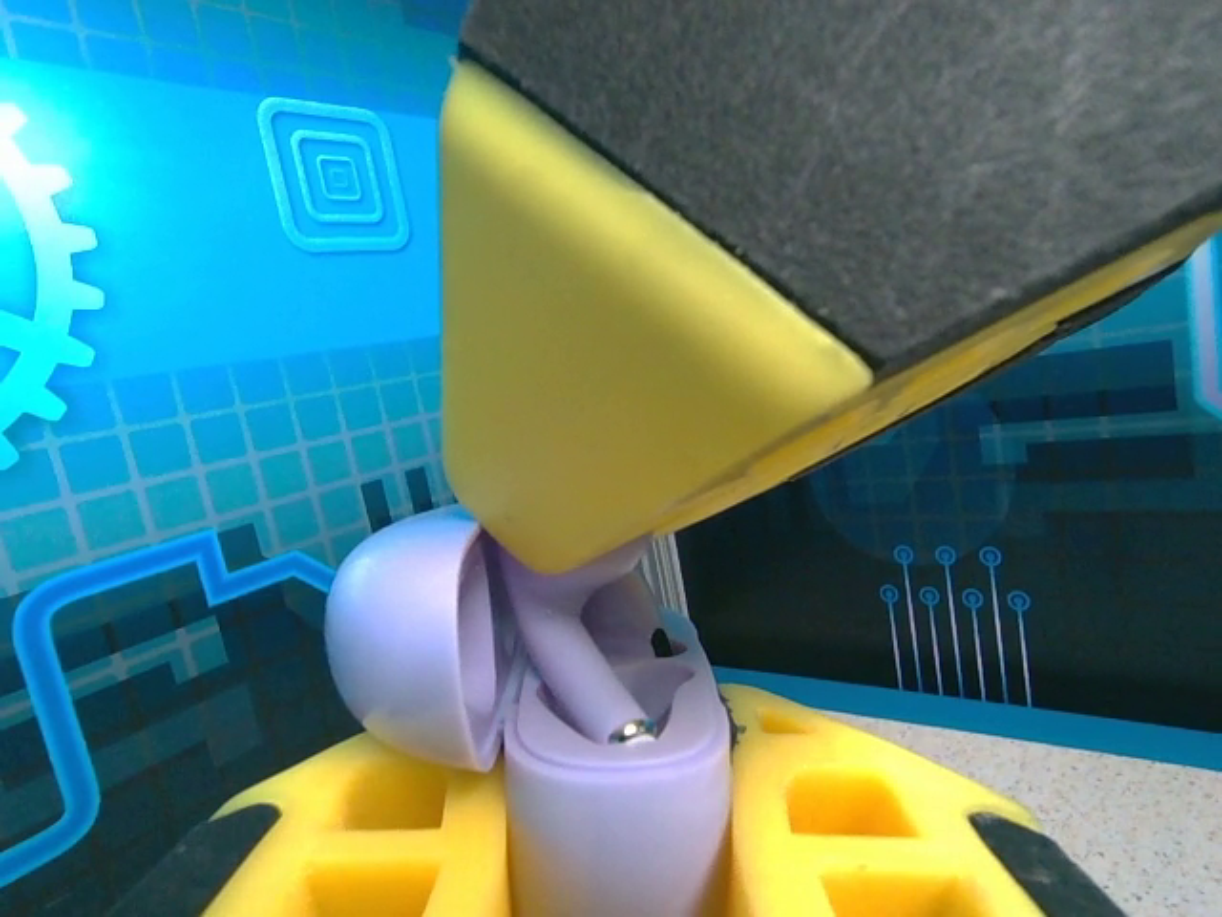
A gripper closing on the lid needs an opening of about 1.7 cm.
